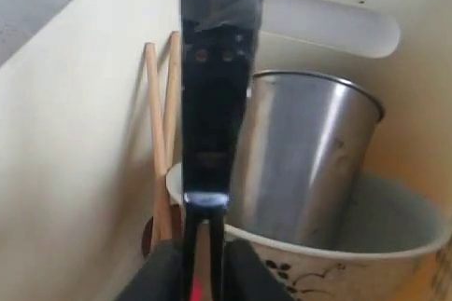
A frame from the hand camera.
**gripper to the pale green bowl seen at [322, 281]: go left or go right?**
Right.

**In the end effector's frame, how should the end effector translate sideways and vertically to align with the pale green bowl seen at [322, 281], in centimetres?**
4.2 centimetres to the right, 2.9 centimetres down.

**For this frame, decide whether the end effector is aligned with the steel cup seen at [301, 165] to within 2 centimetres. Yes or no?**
No.

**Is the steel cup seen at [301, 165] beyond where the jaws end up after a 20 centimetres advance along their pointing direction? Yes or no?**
No.

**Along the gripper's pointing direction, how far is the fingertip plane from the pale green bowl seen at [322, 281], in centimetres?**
3.5 centimetres.

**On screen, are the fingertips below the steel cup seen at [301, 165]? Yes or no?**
Yes.

